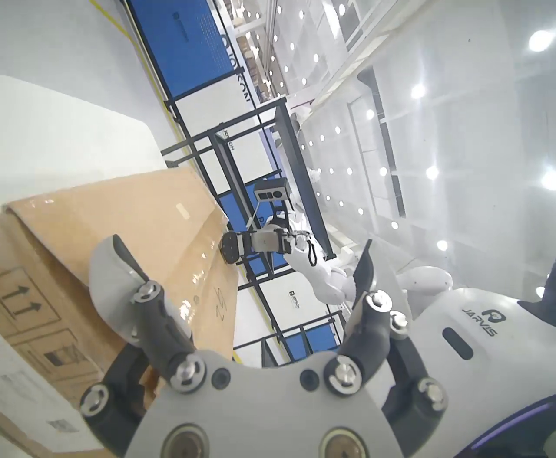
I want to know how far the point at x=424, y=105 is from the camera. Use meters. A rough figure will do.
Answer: 3.93 meters
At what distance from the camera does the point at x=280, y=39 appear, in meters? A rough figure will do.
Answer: 4.56 meters
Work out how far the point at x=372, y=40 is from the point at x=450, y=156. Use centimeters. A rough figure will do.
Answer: 280 centimeters
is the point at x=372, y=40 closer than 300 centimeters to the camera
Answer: No
